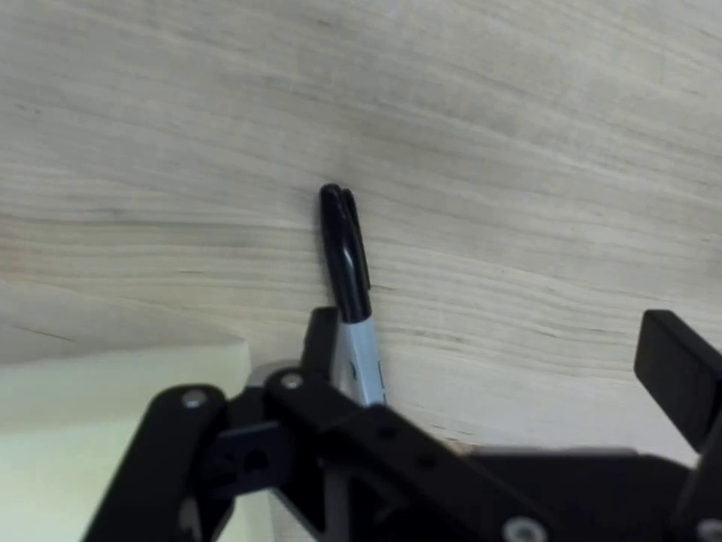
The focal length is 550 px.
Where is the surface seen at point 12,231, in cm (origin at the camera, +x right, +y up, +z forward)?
(-11.6, 1.3, 19.1)

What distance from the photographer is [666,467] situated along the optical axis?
0.297 feet

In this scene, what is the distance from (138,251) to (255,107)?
65mm

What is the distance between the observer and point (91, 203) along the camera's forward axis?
189 mm

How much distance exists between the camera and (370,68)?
179mm

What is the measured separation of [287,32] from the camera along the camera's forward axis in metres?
0.17

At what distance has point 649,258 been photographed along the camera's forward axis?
0.21 metres

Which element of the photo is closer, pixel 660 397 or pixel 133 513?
pixel 133 513

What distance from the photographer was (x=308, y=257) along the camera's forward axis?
0.20m

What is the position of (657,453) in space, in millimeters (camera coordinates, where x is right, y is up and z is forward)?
(138, -85, 251)

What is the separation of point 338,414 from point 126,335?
13.6 cm

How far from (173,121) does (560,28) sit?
0.13m

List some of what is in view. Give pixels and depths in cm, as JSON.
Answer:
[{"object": "pen", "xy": [347, 264], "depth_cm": 19.2}]

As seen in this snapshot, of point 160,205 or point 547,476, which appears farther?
point 160,205

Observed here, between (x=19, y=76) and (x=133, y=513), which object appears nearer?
(x=133, y=513)

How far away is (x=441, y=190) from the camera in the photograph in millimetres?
196

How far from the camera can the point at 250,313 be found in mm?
208
